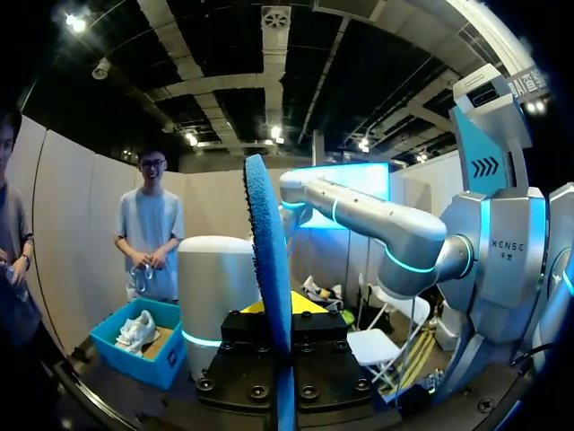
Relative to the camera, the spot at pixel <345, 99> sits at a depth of 3.8 meters.
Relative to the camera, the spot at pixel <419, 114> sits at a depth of 3.4 meters.
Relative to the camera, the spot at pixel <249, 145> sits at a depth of 6.2 meters.
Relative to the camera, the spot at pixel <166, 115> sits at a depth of 4.3 meters.
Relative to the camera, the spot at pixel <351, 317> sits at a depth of 1.9 meters.
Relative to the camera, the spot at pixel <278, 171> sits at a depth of 2.4 meters.
